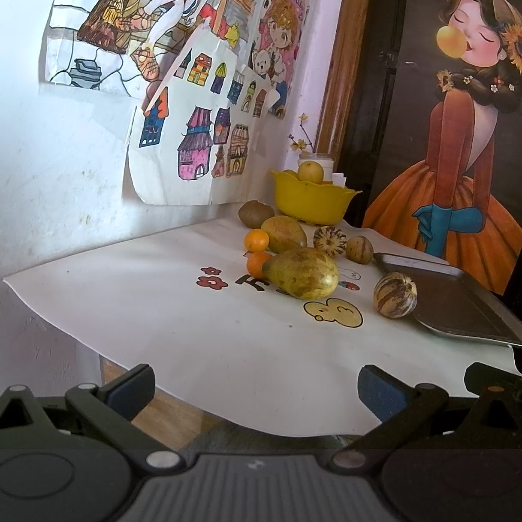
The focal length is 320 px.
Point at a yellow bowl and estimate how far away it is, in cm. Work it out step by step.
Location: (316, 204)
Edges: (275, 192), (346, 210)
Apparent size = √((346 − 275)² + (210 − 192)²) = 73 px
Actual size ≈ 16.7 cm
Depth = focal length × actual size / apparent size = 320 × 16.7 / 73 = 73.2 cm
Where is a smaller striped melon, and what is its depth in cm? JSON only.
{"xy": [395, 295], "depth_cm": 30.8}
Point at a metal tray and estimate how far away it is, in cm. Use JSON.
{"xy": [454, 305], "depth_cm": 40.7}
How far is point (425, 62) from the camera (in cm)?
74.4
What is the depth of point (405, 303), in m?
0.307
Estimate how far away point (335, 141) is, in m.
0.763
